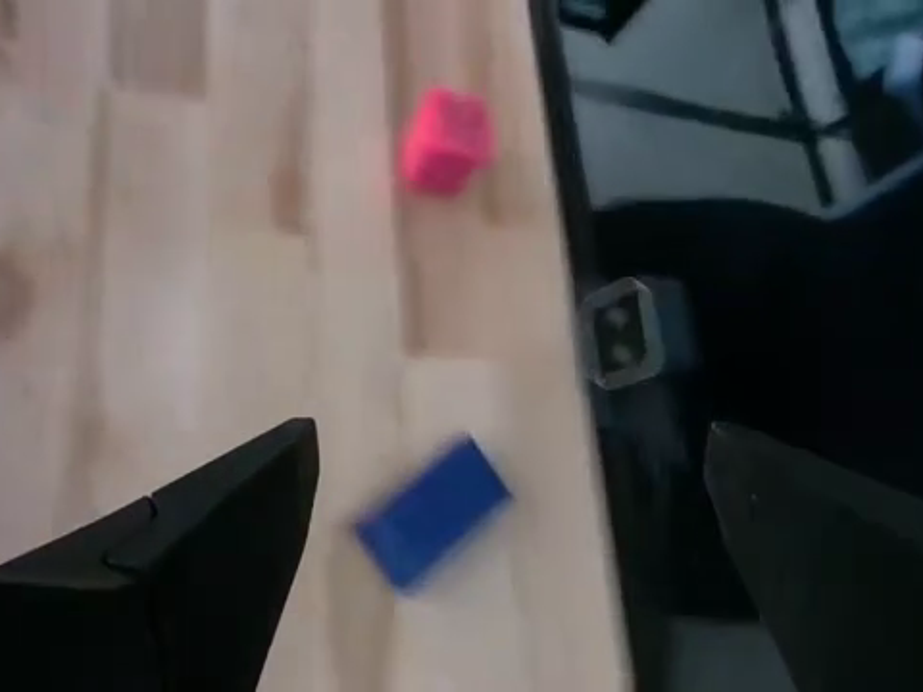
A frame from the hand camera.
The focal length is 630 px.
Input: How far forward must the end effector still travel before its fingertips come level with the pink block, in m? Number only.
Output: 0.199
Input: teleop check: sideways distance from claw to the pink block, in m? Number only. Use signs: + is left.
Output: +0.017
Input: Up-down offset from the TCP line to the pink block, per the wrist camera, in m? Number only. Use signs: + is down.
Output: -0.049
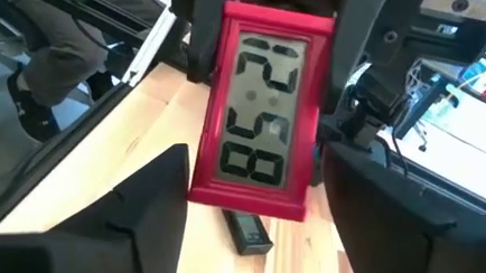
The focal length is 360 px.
Input: teleop check: sideways distance from claw to the red digital clock, in m? Number only. Use signs: + is left.
Output: +0.002
Input: Up-down offset from the TCP line to the red digital clock, per the wrist camera, in m? Number only. Count down as positive.
Output: -0.014
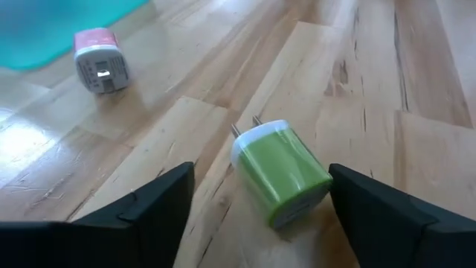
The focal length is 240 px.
Input: teleop check: sideways distance from claw to the green-and-white charger plug, in m? Number only. Count left as positive.
Output: -0.006
Input: Up-down offset from the TCP line to the pink-topped charger, per the wrist camera, in m? Number only. Use signs: + is down.
Output: -0.048
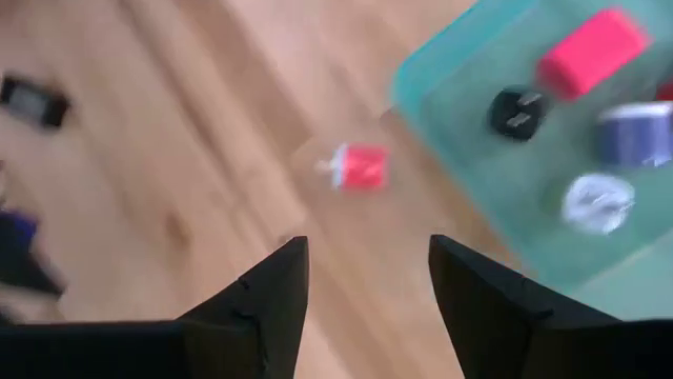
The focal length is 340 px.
Input: teleop check: sideways distance from claw to the red oblong block at pixel (591, 47), in m? Number only. Count left as positive.
Output: -0.126
Input: Up-down offset from the TCP line to the purple block at pixel (634, 133), per the wrist camera, in m? Number only. Count down as positive.
Output: -0.019
